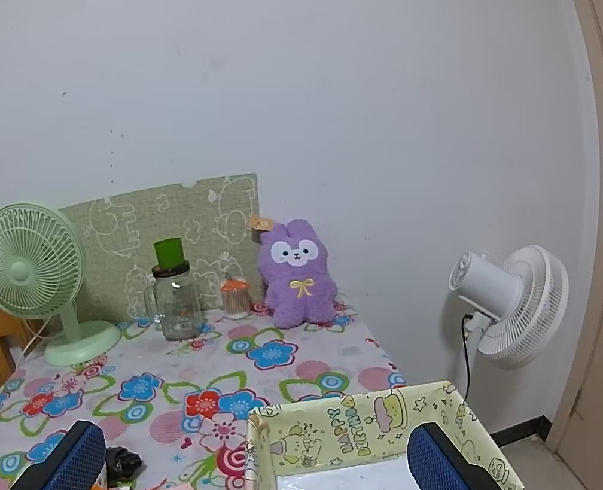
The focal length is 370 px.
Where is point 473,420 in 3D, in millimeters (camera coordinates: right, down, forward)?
(149, 136, 258)

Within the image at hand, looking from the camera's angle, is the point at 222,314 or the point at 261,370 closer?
the point at 261,370

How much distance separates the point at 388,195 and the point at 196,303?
473 millimetres

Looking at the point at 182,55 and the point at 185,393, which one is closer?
the point at 185,393

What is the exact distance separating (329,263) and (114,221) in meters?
0.476

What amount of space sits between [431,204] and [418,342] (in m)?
0.352

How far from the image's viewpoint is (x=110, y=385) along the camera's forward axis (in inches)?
19.71

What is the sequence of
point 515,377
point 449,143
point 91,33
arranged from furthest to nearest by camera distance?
point 515,377
point 449,143
point 91,33

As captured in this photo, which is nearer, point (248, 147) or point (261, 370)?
point (261, 370)

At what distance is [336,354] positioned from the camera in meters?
0.565

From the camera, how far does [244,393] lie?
1.556 ft

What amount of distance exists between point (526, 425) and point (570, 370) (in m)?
0.281

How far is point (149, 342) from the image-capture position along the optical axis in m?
0.642

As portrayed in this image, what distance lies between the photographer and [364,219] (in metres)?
0.812

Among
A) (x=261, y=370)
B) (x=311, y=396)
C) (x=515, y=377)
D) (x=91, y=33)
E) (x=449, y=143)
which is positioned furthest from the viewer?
(x=515, y=377)

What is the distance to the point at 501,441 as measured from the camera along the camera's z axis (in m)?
1.102

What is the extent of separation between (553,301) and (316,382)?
50.6 centimetres

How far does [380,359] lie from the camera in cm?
54.2

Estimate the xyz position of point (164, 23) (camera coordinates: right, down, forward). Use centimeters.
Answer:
(-26.3, -49.0, 64.5)

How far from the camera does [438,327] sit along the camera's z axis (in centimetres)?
90.6

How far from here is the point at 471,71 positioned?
0.782m

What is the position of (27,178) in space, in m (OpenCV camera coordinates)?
(-0.592, -0.182, 0.648)

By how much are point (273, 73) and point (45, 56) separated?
0.508 m
